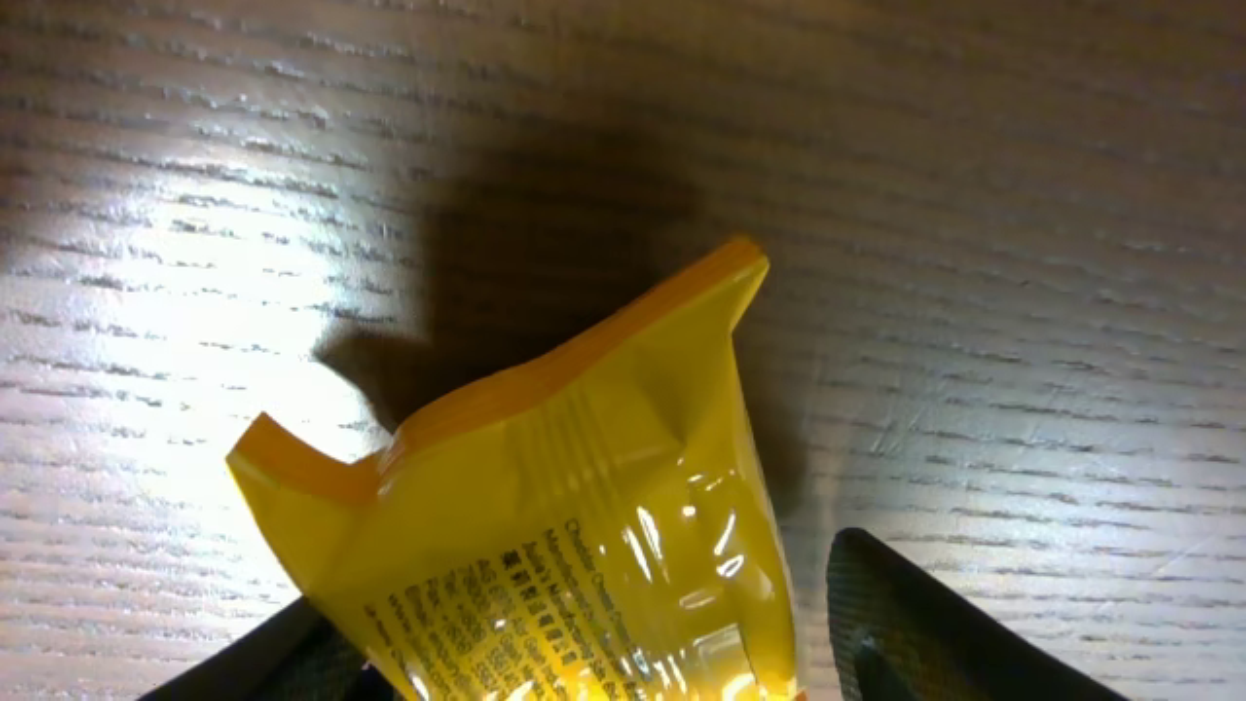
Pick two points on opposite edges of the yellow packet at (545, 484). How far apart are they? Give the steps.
True span ≈ 5.4 cm
Edge pixels: (249, 506), (758, 469)
Span in the image = √((758 − 249)² + (506 − 469)²) = 510 px
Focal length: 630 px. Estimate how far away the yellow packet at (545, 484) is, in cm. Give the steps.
Depth = focal length × true span ÷ span in the image = 630 × 5.4 ÷ 510 = 6.7 cm
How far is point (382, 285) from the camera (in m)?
0.077
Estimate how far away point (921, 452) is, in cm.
9.8
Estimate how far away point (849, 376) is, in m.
0.090
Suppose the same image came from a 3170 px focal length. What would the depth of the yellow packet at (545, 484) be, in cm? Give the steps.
Depth = focal length × true span ÷ span in the image = 3170 × 5.4 ÷ 510 = 33.6 cm
